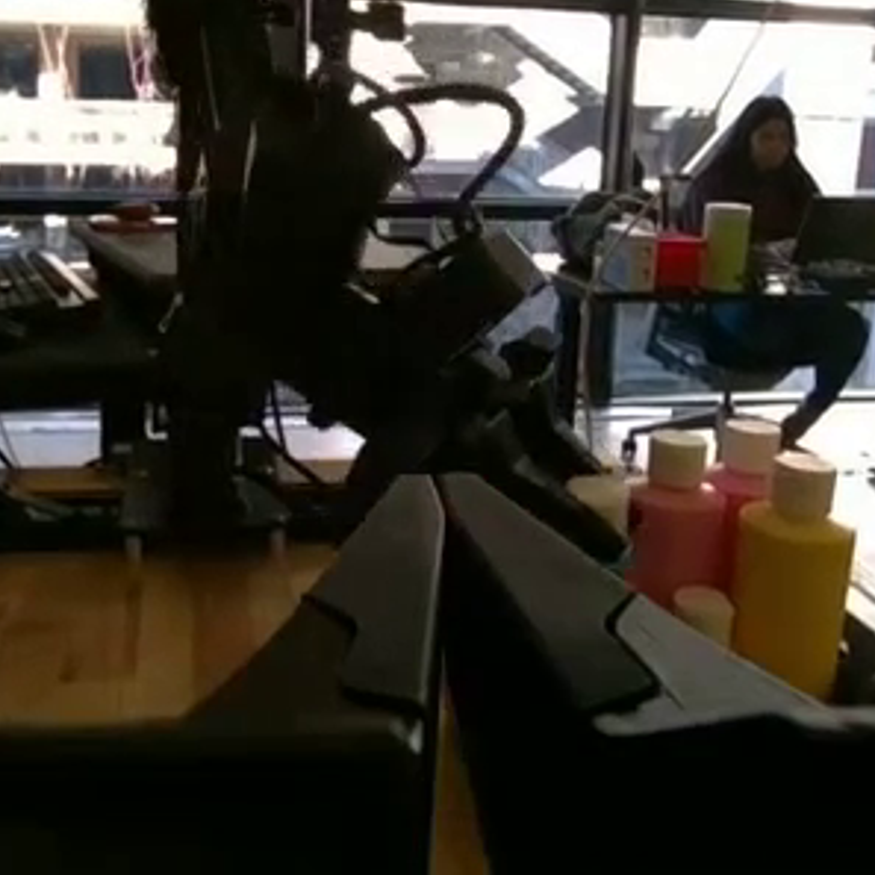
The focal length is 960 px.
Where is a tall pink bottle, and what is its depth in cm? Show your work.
Location: (679, 540)
Endpoints: (679, 434), (679, 587)
Size in pixels = 587 − 434 = 153 px
Physical size ≈ 7.3 cm
Depth = focal length × physical size / size in pixels = 960 × 7.3 / 153 = 45.8 cm
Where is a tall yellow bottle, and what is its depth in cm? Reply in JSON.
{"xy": [791, 546], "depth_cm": 42.2}
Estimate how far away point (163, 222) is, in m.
1.504
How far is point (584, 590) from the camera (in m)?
0.076
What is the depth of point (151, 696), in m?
0.527
